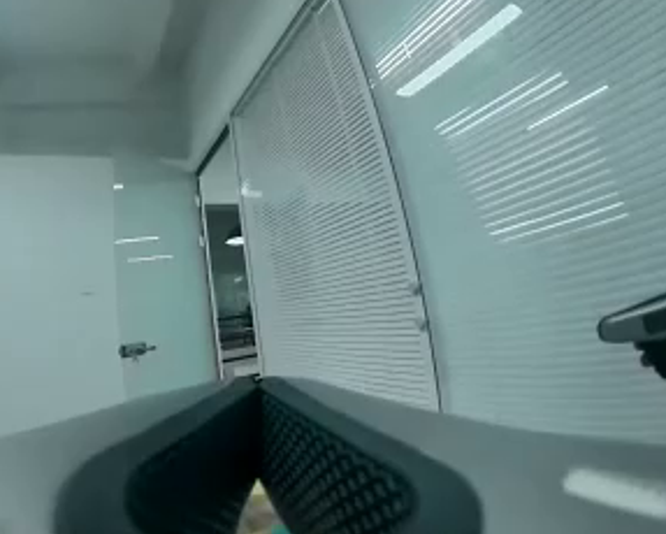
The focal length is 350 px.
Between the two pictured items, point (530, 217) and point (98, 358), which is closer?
point (530, 217)

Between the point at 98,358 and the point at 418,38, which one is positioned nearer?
the point at 418,38

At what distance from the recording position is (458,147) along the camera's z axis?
34.98 inches

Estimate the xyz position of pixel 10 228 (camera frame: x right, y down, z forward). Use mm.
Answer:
(-2251, -174, 1811)

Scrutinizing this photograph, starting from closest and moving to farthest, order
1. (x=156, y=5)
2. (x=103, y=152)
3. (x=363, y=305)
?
(x=363, y=305) < (x=156, y=5) < (x=103, y=152)

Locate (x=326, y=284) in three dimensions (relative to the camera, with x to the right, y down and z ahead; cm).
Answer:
(-2.6, 7.0, 141.9)

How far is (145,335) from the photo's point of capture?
1937 mm

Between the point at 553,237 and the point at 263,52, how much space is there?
1.443 meters

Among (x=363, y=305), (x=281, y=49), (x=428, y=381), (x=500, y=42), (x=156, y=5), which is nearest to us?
(x=500, y=42)

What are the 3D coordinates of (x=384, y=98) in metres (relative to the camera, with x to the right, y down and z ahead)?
(0.179, -0.516, 1.035)

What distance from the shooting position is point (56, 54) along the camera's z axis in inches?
74.97

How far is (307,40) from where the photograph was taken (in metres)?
1.282

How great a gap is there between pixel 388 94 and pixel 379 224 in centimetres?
41.1

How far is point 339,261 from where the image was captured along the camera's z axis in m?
1.332

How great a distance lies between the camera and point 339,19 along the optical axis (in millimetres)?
1077

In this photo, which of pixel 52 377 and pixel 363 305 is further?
pixel 52 377

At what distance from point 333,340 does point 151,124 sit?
244.5 centimetres

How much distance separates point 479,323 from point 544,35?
27.26 inches

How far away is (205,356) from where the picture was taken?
2474 millimetres

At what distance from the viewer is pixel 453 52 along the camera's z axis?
2.722ft

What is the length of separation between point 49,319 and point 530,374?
2.641 m

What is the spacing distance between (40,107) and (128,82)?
2.702 feet

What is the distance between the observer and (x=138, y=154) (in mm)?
2027
